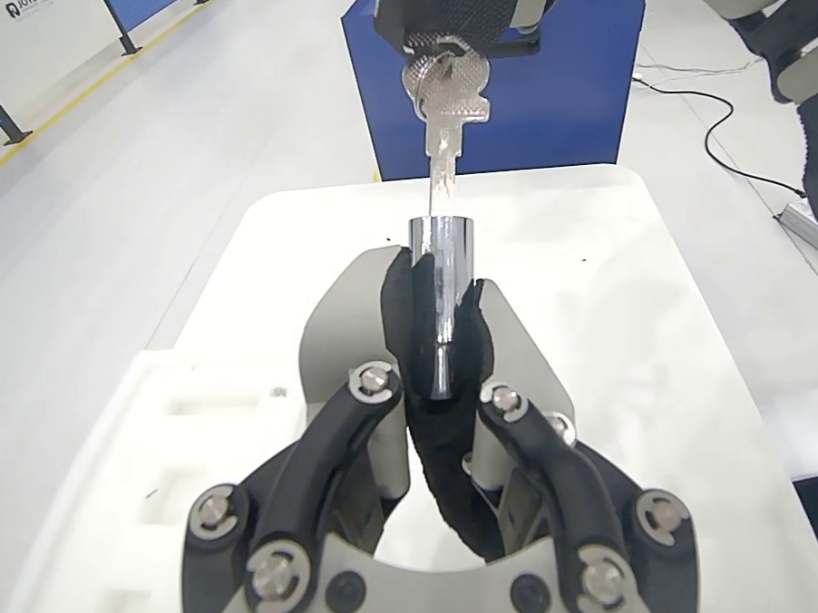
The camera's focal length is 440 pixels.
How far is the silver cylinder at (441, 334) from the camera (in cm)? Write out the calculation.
Physical size ≈ 4.8 cm
Edges: (441, 216), (441, 399)
Size in pixels = 399 - 216 = 183 px
Depth = focal length × physical size / size in pixels = 440 × 4.8 / 183 = 11.5 cm
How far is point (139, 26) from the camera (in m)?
3.696
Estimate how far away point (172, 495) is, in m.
0.354
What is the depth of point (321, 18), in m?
3.317
